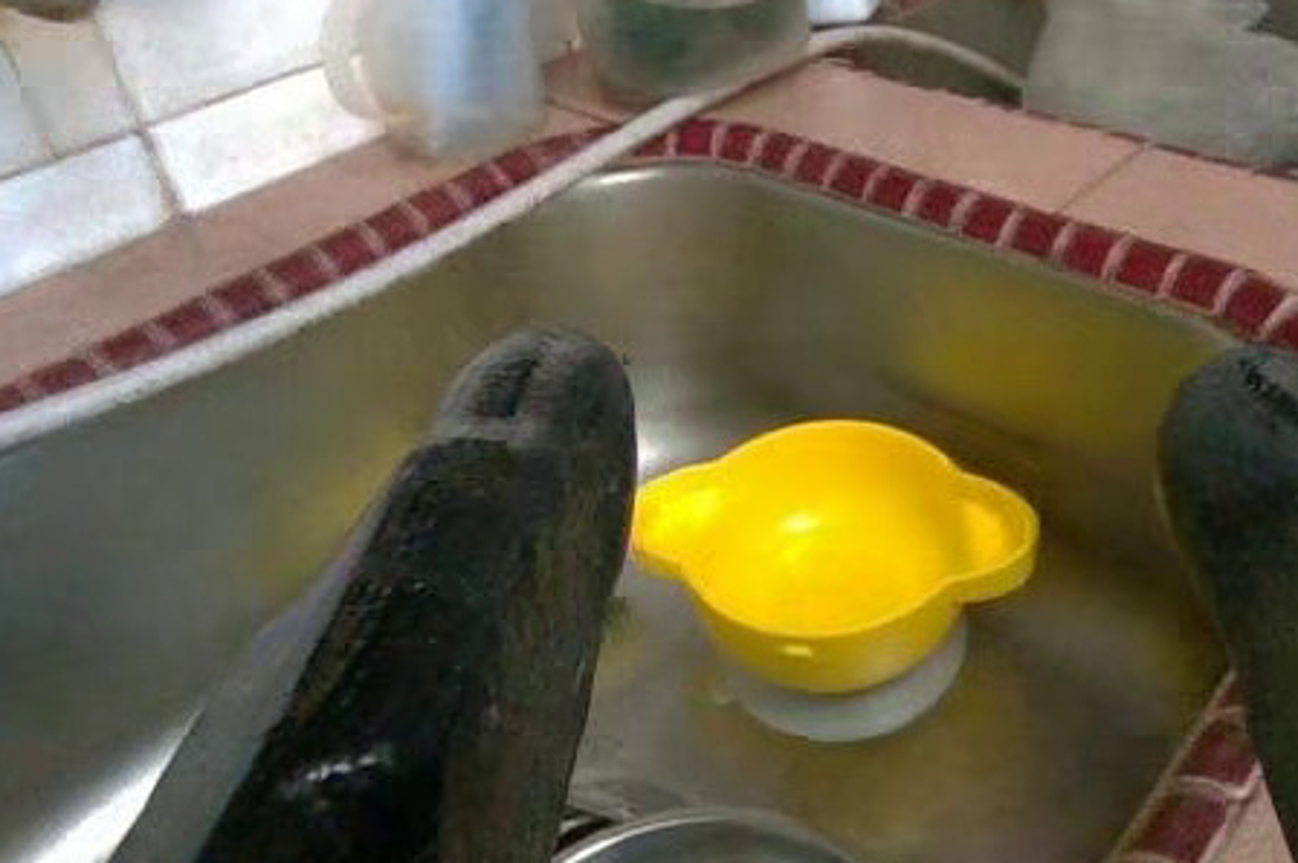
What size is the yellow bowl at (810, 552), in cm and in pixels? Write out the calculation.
True span ≈ 10.5 cm
Endpoints: (710, 629), (943, 452)
Apparent span = √((943 − 710)² + (629 − 452)²) = 293 px
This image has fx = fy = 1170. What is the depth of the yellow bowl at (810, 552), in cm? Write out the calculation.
Distance = focal length × true span / apparent span = 1170 × 10.5 / 293 = 41.9 cm
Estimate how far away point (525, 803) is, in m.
0.07
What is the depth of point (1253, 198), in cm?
38.6
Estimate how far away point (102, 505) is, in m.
0.35
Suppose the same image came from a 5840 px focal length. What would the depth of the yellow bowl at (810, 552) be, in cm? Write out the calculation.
Distance = focal length × true span / apparent span = 5840 × 10.5 / 293 = 209.3 cm
